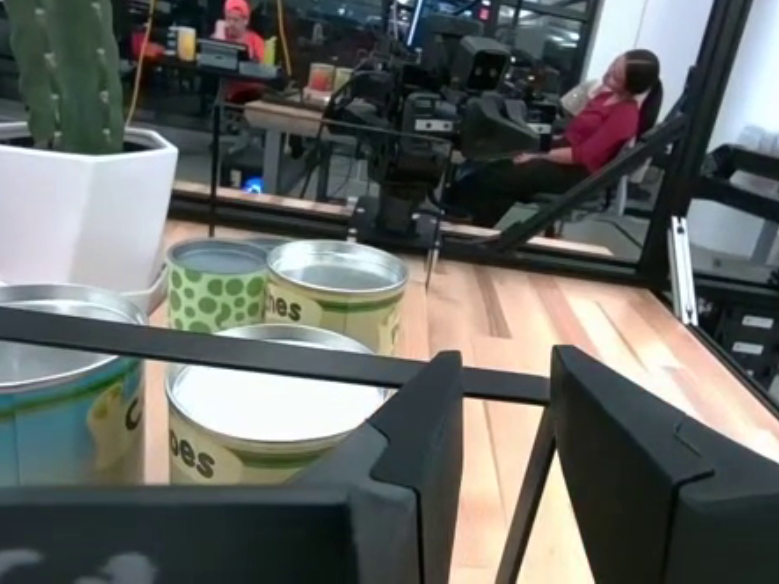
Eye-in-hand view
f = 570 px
Prompt: Give me the fingertip distance to the low blue-topped can at [11, 414]. Answer in mm. Reply in plain English.
Response: I estimate 137 mm.

Prompt: Check whether the small can at [334, 278] sits less than 400 mm away from the jaw tips. Answer yes or no.
Response: yes

